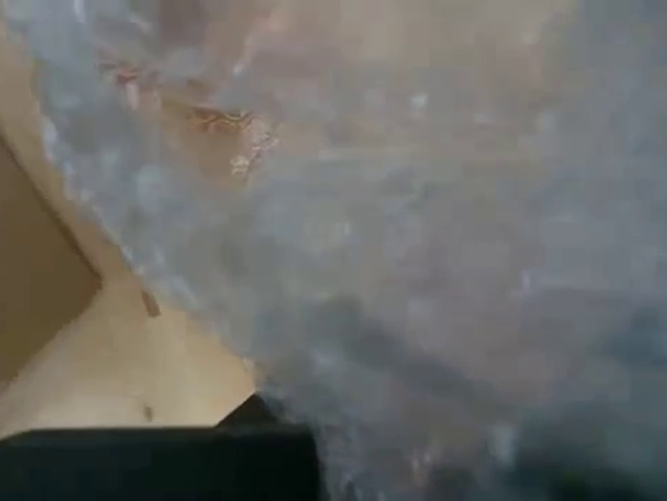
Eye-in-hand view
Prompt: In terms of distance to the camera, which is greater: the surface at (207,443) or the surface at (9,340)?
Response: The surface at (9,340) is more distant.

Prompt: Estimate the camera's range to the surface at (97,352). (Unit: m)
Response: Depth: 0.313m.

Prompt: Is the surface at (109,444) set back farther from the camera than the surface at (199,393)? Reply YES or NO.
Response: NO.

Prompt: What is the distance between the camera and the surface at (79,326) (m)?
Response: The camera is 0.315m from the surface at (79,326).

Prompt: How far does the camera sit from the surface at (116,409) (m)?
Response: Depth: 0.311m.

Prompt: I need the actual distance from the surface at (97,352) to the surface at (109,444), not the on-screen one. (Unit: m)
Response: Just about 0.322m.

